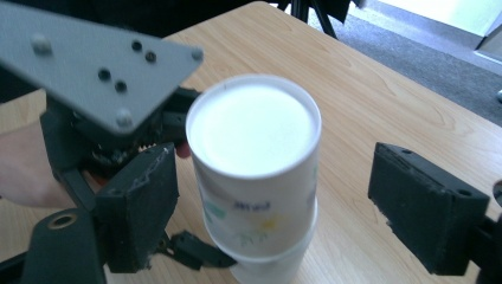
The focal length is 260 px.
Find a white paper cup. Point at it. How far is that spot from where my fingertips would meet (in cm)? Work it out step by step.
Where the fingertips would meet: pixel (270, 156), depth ≈ 11.2 cm
White paper cup: pixel (253, 121), depth ≈ 11.6 cm
Ahead = object depth - fingertip depth = 11.6 - 11.2 = 0.4 cm
Right of the fingertips ≈ -0.7 cm
Down from the fingertips ≈ -1.6 cm
Distance = √(ahead² + right² + down²) = √(0.4² + (-0.7)² + (-1.6)²) = 1.8 cm
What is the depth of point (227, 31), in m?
0.501
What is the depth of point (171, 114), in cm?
17.5
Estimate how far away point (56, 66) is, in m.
0.100
